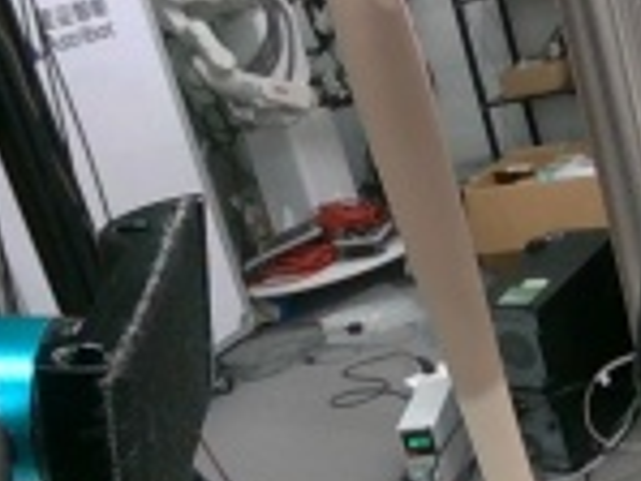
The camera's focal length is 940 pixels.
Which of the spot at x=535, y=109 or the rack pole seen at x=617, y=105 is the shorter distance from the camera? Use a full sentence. Between the spot at x=535, y=109 and the rack pole seen at x=617, y=105, the lens is nearest to the rack pole seen at x=617, y=105.
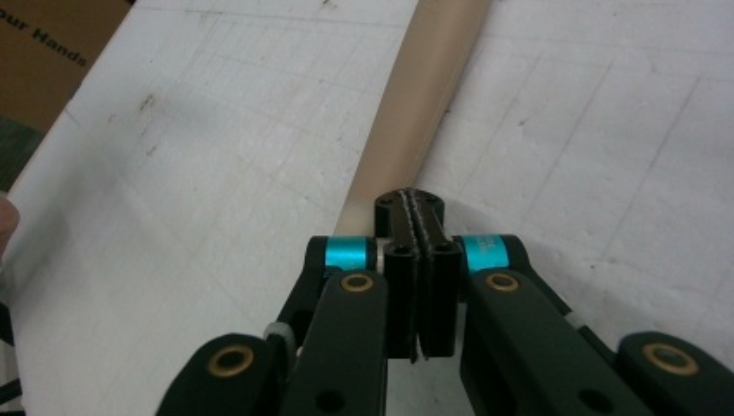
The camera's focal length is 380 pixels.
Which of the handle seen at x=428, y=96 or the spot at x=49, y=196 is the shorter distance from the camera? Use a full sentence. Between the handle seen at x=428, y=96 and the spot at x=49, y=196, the lens is nearest to the handle seen at x=428, y=96.
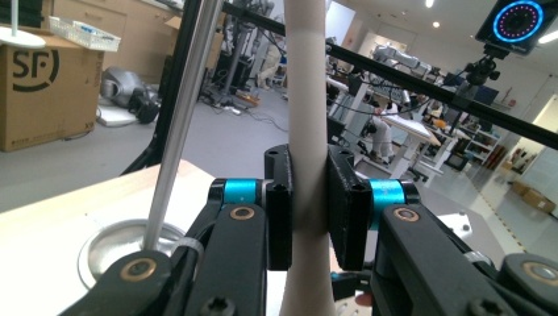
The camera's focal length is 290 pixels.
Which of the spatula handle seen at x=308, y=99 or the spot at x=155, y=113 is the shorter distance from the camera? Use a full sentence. Between the spatula handle seen at x=308, y=99 and the spot at x=155, y=113, the lens is nearest to the spatula handle seen at x=308, y=99.
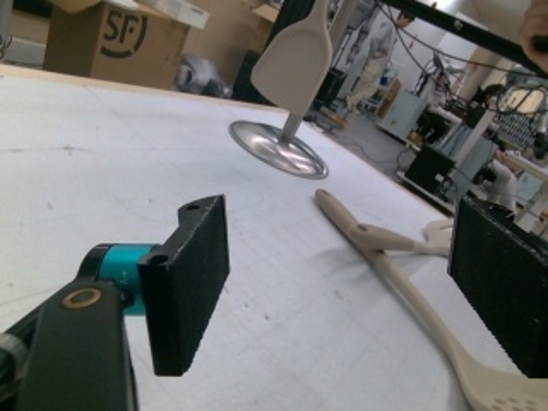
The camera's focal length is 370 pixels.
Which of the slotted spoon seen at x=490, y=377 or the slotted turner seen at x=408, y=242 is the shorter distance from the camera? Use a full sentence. Between the slotted spoon seen at x=490, y=377 and the slotted turner seen at x=408, y=242, the lens is nearest to the slotted spoon.
